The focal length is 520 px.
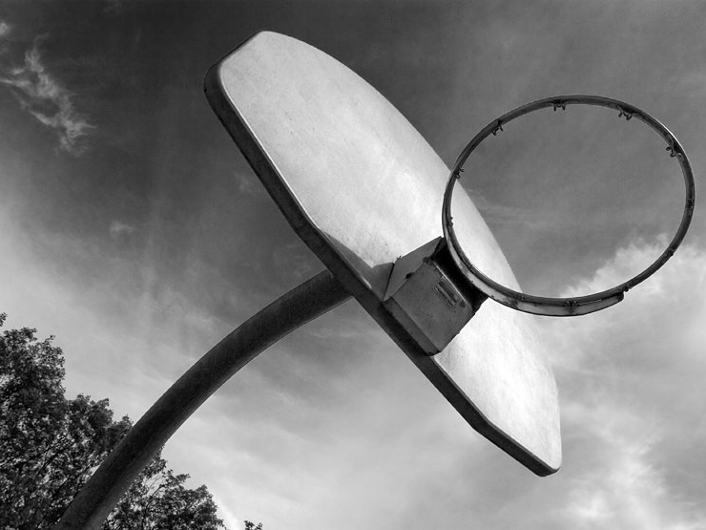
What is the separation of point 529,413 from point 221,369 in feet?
11.4

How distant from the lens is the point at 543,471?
4876mm

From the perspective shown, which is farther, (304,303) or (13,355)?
(13,355)

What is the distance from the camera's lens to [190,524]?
14.7 metres

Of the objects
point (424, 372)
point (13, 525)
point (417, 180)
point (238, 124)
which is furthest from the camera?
point (13, 525)

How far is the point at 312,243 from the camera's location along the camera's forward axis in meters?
3.72

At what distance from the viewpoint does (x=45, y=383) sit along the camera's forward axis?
47.5ft

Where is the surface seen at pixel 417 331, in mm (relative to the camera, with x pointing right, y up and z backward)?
(510, -529, -4137)

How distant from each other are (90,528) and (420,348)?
537cm

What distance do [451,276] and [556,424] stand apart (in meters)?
2.50

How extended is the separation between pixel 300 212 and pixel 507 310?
9.78 feet

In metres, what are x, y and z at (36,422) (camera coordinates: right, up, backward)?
(-8.69, -4.32, -14.11)

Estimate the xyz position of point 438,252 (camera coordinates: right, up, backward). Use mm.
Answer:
(706, 103, -4321)

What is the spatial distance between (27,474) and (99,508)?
8839mm

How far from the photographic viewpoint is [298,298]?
18.4 ft

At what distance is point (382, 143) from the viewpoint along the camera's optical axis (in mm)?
5109

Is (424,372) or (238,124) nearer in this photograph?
(238,124)

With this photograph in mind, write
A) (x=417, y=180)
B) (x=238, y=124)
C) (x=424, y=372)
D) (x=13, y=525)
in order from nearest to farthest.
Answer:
(x=238, y=124)
(x=424, y=372)
(x=417, y=180)
(x=13, y=525)

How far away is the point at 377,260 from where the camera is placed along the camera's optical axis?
166 inches

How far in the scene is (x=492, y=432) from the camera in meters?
4.46

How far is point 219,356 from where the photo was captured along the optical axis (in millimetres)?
6166

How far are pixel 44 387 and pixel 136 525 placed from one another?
4686mm

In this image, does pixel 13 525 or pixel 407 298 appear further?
pixel 13 525
